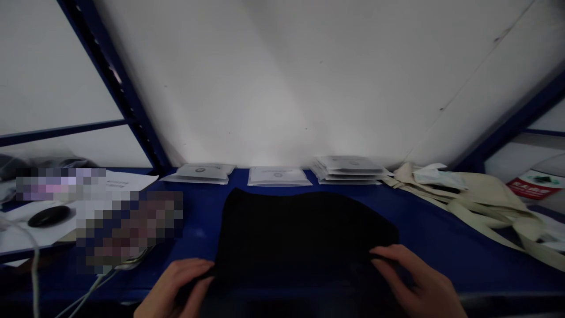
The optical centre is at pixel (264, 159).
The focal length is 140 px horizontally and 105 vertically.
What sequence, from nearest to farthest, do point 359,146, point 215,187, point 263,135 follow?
point 215,187
point 263,135
point 359,146

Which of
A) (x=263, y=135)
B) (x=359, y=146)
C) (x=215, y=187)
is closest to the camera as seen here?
(x=215, y=187)

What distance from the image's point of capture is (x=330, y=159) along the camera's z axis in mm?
492

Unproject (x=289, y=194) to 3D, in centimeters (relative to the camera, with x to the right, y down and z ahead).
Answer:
(6.8, 12.5, 37.9)

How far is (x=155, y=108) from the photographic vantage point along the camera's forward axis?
41.0 centimetres

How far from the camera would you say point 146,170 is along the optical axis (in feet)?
1.720

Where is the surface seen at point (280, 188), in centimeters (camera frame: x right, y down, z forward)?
(4.7, 11.2, 40.7)

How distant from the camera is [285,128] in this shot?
44.8 cm

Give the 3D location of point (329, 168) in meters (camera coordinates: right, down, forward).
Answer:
(0.206, 0.035, 0.441)

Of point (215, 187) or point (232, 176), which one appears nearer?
point (215, 187)

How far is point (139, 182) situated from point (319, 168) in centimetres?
60.0

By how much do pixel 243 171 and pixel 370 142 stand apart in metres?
0.489

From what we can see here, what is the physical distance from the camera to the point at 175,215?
0.334 metres

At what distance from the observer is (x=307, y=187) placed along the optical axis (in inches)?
16.44

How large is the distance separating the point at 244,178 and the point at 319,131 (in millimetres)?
325

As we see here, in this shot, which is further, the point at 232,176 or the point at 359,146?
the point at 359,146

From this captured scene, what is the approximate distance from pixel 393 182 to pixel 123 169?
978 mm

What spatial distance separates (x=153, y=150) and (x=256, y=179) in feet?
1.260

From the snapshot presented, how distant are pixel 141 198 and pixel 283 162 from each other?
44.3 centimetres

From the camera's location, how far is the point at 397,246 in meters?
0.201

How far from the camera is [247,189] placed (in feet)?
1.297

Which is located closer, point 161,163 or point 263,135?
point 263,135

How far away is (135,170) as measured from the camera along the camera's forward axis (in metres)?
0.534
